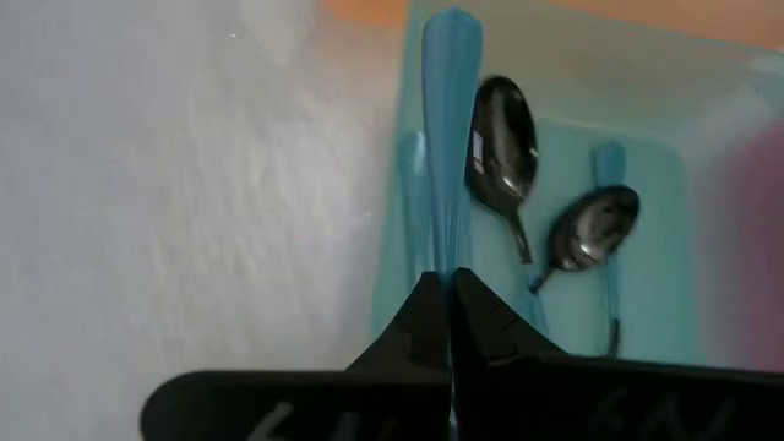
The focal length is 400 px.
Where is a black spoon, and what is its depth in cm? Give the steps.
Position in the image: (592, 228)
Opposite edges: (530, 290), (632, 189)
Apparent size = √((632 − 530)² + (290 − 189)²) = 144 px
True size ≈ 7.3 cm
Distance from the camera = focal length × true size / apparent size = 400 × 7.3 / 144 = 20.3 cm
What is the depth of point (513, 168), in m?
0.196
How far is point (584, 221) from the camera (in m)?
0.198
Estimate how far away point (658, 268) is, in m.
0.208
